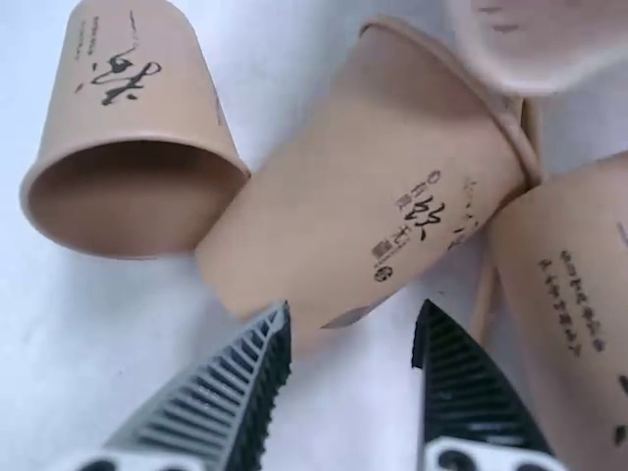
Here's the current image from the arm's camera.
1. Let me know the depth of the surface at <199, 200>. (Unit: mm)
192
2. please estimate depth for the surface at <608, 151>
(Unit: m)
0.155
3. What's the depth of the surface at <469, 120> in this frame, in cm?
11.0
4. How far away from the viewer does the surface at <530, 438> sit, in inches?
3.2
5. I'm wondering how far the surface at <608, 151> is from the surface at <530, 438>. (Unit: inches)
4.6
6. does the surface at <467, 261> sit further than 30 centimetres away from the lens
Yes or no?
no
